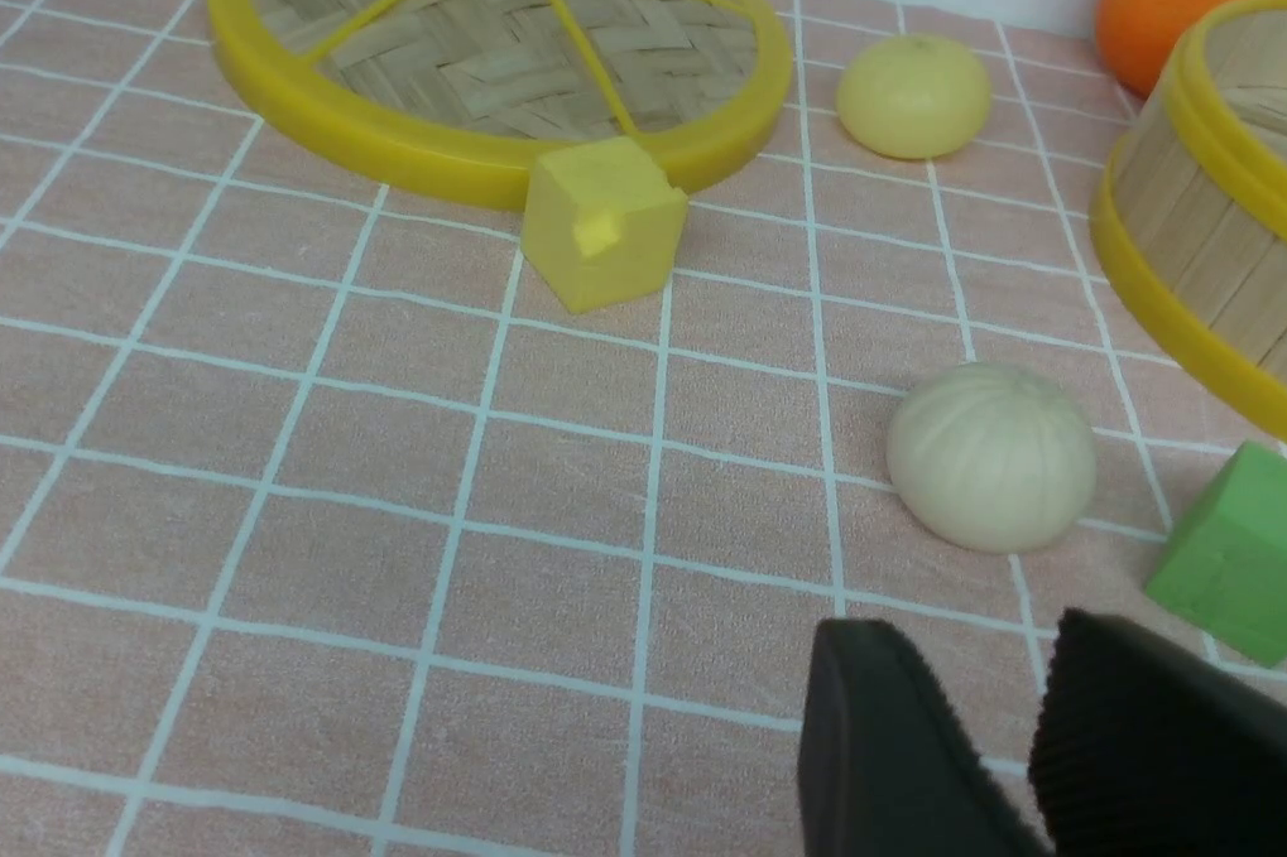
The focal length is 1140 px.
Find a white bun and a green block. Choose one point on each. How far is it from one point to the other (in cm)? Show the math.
White bun: at (992, 457), depth ≈ 30.4 cm
Green block: at (1249, 555), depth ≈ 29.8 cm
Difference in the image plane ≈ 6.9 cm
Depth difference = 30.4 − 29.8 = 0.6 cm
Distance = √(difference in the image plane² + depth difference²) = √(6.9² + 0.6²) = 6.9 cm
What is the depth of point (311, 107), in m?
0.398
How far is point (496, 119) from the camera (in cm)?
40.4
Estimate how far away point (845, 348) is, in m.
0.387
